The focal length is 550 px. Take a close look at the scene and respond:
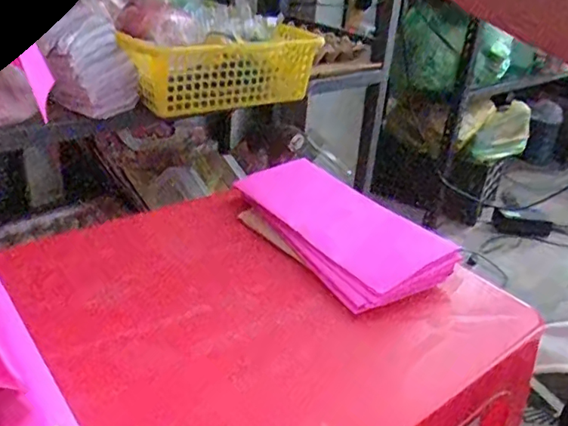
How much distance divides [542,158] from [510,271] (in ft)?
2.266

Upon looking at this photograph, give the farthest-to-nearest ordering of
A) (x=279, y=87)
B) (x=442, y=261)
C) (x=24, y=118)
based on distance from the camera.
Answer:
1. (x=24, y=118)
2. (x=279, y=87)
3. (x=442, y=261)

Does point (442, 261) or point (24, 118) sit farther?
point (24, 118)

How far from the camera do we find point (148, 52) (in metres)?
0.816

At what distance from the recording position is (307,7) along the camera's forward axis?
145.1 cm

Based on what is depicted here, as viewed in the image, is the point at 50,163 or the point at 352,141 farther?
the point at 352,141

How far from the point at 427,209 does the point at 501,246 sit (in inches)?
10.58

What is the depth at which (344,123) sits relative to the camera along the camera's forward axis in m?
1.503

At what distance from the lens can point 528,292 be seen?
1.672 meters

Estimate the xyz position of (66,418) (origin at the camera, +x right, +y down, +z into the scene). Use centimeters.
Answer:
(-16.6, 15.7, 41.9)

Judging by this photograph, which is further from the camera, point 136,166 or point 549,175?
point 549,175

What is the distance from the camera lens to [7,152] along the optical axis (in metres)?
1.241

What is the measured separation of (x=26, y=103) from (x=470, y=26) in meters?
1.023

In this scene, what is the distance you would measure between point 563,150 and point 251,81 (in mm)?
1578

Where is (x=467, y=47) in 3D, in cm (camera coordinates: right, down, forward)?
(43.6, -39.3, 130.6)

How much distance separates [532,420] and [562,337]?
0.607 ft

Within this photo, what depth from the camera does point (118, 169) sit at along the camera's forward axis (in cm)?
127.0

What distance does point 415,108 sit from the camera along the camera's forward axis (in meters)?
1.621

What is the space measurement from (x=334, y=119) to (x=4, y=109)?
0.809 m

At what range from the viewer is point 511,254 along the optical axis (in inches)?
66.28

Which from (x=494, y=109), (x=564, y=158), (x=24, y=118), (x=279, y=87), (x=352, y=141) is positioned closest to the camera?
(x=279, y=87)

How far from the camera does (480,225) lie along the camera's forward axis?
1.804m

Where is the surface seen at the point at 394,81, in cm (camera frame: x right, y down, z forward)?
(30.7, -36.4, 152.3)
